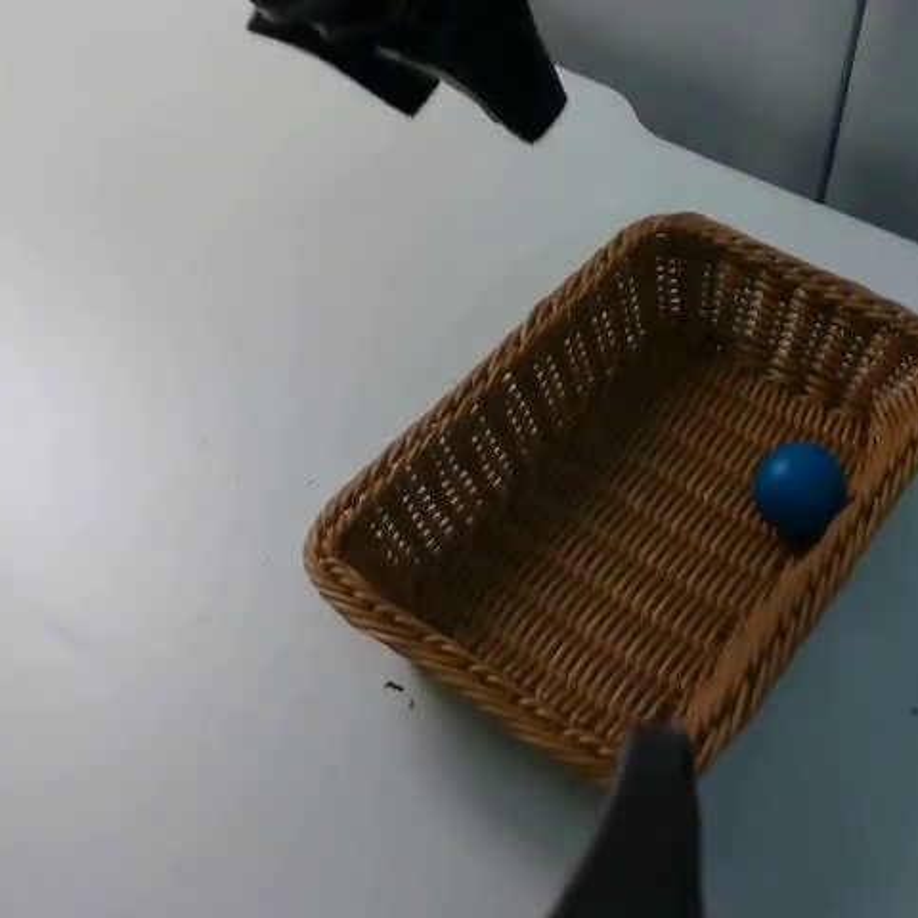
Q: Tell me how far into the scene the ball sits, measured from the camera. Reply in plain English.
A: Depth: 53.2 centimetres.
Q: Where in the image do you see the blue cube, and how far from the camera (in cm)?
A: I can't see the blue cube here.
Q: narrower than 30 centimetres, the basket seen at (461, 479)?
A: Yes.
